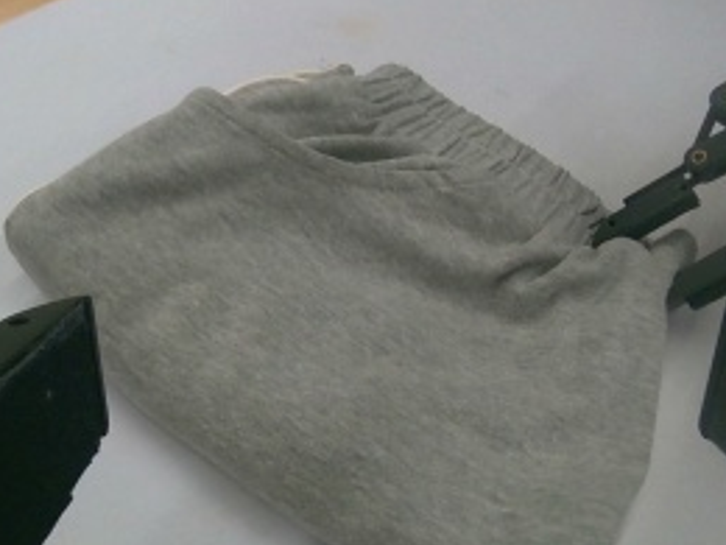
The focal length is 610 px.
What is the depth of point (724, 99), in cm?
21.9
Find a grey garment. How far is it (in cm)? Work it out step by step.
Position in the image: (375, 331)
Edge pixels: (110, 149), (642, 473)
Size in the image = sqrt((642 - 110)^2 + (473 - 149)^2) = 623 px
Actual size ≈ 20.2 cm
Depth = focal length * actual size / size in the image = 610 * 20.2 / 623 = 19.8 cm
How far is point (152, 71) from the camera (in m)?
0.316
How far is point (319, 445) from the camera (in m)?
0.172
